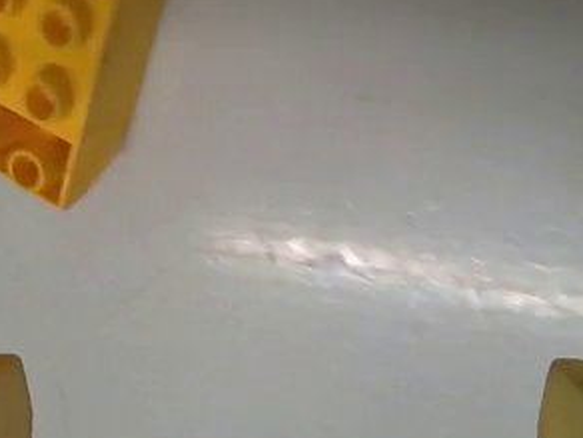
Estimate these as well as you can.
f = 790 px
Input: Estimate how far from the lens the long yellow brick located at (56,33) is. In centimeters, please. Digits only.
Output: 14.7
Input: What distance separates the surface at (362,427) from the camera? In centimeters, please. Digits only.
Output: 17.6
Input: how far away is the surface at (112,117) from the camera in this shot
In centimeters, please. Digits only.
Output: 16.4
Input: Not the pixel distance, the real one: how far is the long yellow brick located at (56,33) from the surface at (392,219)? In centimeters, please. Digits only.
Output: 7.4
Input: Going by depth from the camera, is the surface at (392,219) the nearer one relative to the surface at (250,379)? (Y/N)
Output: Y
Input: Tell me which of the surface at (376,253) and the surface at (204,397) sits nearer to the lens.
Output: surface at (376,253)
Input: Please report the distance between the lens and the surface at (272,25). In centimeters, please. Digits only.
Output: 15.1
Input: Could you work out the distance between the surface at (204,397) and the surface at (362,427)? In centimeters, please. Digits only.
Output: 3.9
